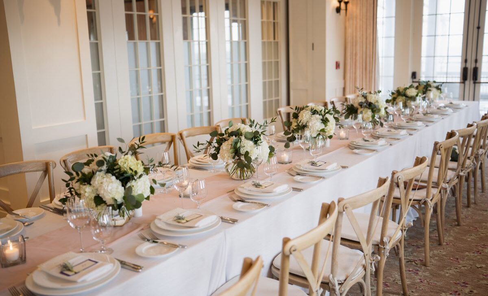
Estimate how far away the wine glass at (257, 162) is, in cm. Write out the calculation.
Opposite edges: (260, 145), (255, 182)
True size ≈ 22.9 cm
Apparent size = √((260 − 255)² + (182 − 145)²) = 37 px
Focal length ≈ 460 px
Distance from the camera = focal length × true size / apparent size = 460 × 22.9 / 37 = 284.7 cm
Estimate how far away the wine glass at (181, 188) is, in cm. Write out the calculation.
Opposite edges: (181, 165), (181, 208)
True size ≈ 22.4 cm
Apparent size = 208 − 165 = 43 px
Distance from the camera = focal length × true size / apparent size = 460 × 22.4 / 43 = 239.6 cm
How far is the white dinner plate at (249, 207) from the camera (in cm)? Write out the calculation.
Opposite edges: (232, 205), (266, 207)
True size ≈ 17.9 cm
Apparent size = √((266 − 232)² + (207 − 205)²) = 34 px
Distance from the camera = focal length × true size / apparent size = 460 × 17.9 / 34 = 242.2 cm
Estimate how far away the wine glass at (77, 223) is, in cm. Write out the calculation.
Opposite edges: (80, 199), (80, 251)
True size ≈ 21.5 cm
Apparent size = 251 − 199 = 52 px
Distance from the camera = focal length × true size / apparent size = 460 × 21.5 / 52 = 190.2 cm
